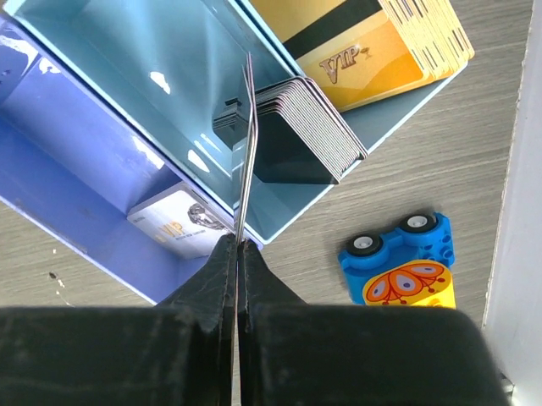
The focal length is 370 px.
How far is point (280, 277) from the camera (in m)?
0.317
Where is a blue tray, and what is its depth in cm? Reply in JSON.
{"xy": [12, 123], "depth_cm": 23.4}
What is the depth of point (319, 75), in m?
0.223
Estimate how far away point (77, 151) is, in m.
0.249
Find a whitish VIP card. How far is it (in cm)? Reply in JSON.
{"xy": [174, 217], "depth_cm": 23.2}
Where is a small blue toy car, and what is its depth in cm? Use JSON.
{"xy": [373, 254], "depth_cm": 28.7}
